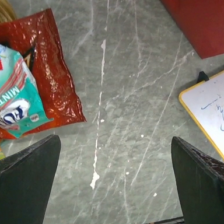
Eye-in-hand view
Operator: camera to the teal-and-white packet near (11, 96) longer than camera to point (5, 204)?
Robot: yes
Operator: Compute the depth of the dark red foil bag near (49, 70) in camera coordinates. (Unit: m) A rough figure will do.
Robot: 0.34 m
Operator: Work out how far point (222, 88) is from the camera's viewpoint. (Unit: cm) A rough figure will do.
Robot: 60 cm
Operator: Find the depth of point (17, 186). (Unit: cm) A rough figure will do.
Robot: 9 cm
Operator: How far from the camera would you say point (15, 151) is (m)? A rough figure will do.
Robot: 0.43 m
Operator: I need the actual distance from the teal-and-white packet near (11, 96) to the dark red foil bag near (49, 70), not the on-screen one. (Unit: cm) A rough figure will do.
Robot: 7 cm
